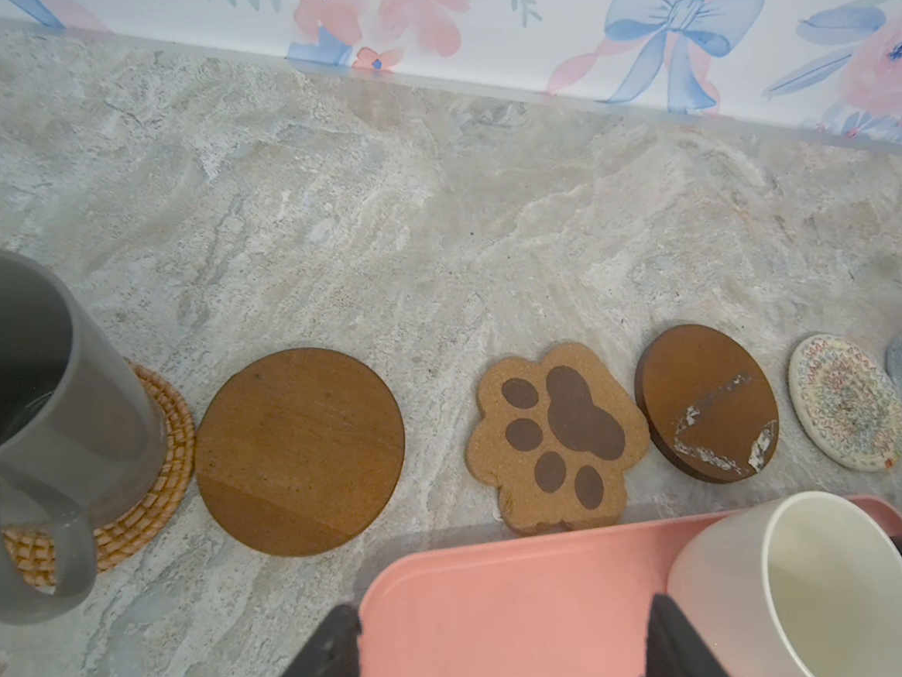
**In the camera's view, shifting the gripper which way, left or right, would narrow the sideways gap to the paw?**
Right.

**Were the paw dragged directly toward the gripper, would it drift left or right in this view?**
Left.

